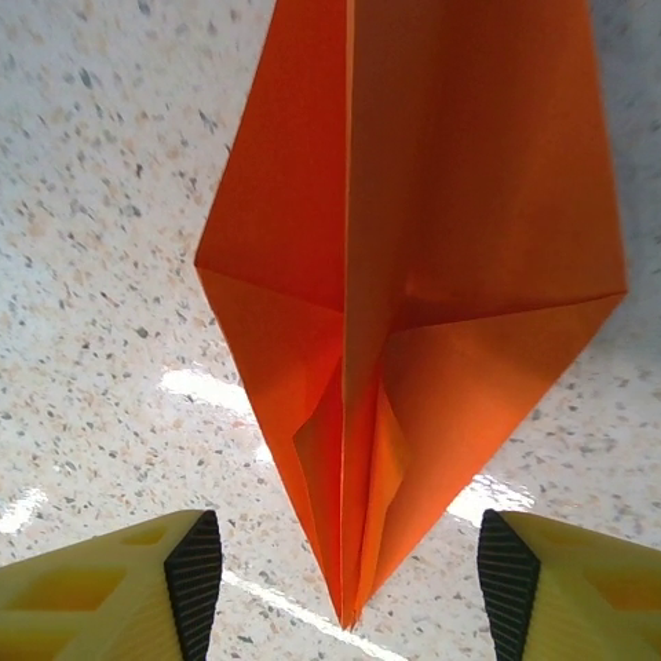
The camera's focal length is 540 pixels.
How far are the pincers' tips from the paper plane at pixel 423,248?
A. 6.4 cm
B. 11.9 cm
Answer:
A
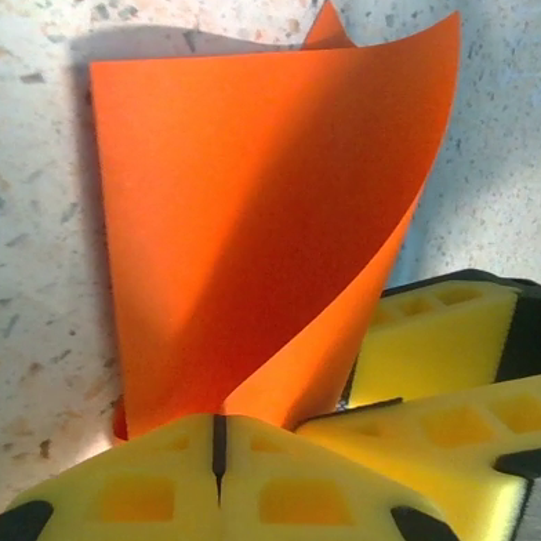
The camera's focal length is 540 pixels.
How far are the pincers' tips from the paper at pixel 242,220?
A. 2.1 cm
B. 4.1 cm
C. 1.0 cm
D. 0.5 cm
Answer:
B
